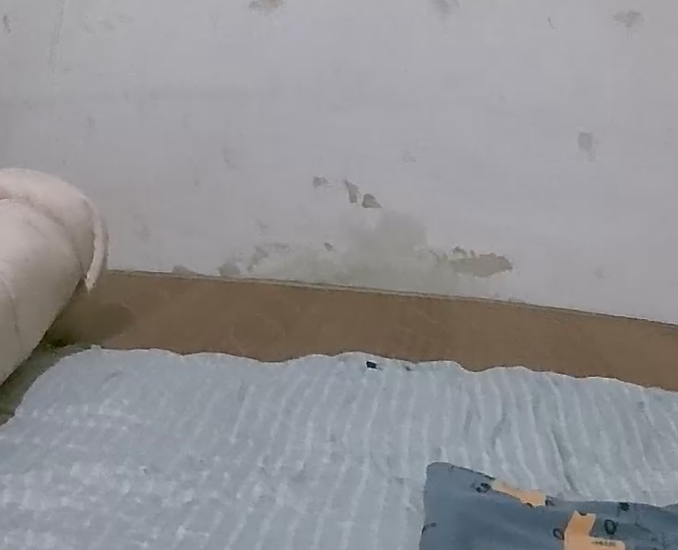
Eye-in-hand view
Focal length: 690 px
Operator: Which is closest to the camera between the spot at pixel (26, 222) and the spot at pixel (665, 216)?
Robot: the spot at pixel (26, 222)
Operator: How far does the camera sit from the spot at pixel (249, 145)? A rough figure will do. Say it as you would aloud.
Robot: five feet
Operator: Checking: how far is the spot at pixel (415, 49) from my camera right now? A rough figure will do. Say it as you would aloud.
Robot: five feet
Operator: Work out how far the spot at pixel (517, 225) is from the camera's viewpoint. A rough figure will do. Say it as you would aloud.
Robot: five feet
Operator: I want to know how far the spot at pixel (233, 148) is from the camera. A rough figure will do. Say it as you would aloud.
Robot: five feet
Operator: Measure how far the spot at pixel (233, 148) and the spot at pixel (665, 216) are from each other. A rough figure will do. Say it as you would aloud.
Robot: three feet
